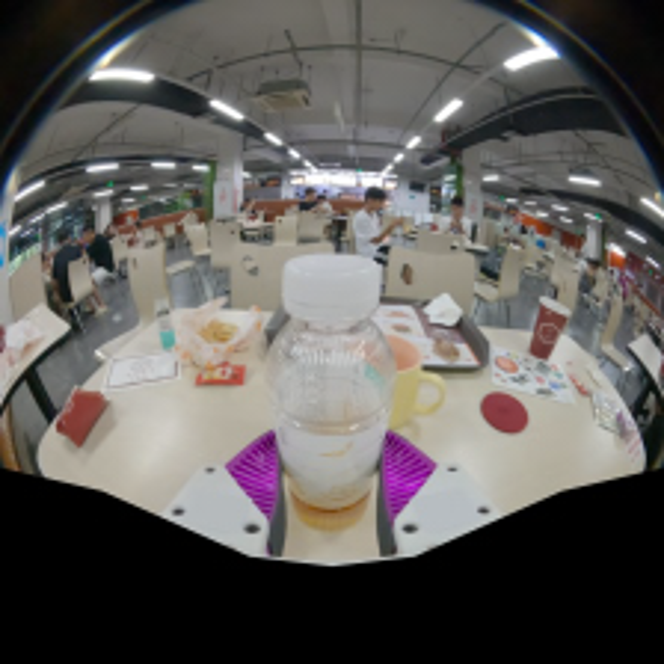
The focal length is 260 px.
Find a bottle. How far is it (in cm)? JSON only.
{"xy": [330, 369], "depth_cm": 8.7}
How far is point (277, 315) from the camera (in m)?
0.524
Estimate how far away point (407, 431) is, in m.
0.300
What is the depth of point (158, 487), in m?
0.194
